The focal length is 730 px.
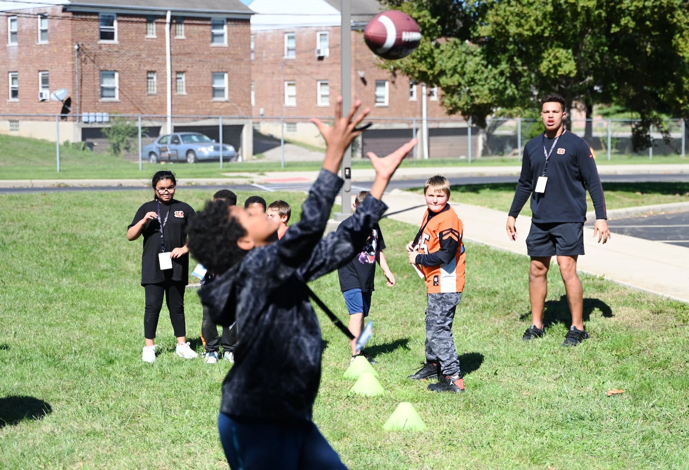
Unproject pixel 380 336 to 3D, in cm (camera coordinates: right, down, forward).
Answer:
(39, 109, 781)

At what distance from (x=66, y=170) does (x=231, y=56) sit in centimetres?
1623

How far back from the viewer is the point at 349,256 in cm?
287

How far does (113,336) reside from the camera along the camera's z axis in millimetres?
7754

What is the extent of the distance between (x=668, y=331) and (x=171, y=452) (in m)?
5.03

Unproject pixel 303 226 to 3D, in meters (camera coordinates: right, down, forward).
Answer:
(-0.15, -0.03, 2.67)

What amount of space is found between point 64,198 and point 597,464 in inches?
518

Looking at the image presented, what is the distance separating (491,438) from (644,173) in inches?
1085

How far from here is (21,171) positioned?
2617 centimetres

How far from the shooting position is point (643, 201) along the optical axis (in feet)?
59.0

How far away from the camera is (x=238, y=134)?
41688 mm

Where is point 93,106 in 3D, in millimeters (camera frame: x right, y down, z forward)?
(-13259, -6795, 38438)

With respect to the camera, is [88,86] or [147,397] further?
[88,86]

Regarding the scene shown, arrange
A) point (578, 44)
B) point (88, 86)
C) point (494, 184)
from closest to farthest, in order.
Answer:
point (578, 44) < point (494, 184) < point (88, 86)

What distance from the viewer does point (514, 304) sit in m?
8.77

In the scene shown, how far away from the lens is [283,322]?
278 centimetres

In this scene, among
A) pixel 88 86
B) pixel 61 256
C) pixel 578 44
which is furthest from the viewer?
pixel 88 86

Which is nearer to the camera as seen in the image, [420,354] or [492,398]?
[492,398]

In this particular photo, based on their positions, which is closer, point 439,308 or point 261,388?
point 261,388

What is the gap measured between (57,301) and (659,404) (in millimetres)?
7198

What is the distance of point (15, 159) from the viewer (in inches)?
1142

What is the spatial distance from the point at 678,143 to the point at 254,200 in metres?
41.3

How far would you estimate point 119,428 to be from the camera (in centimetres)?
516
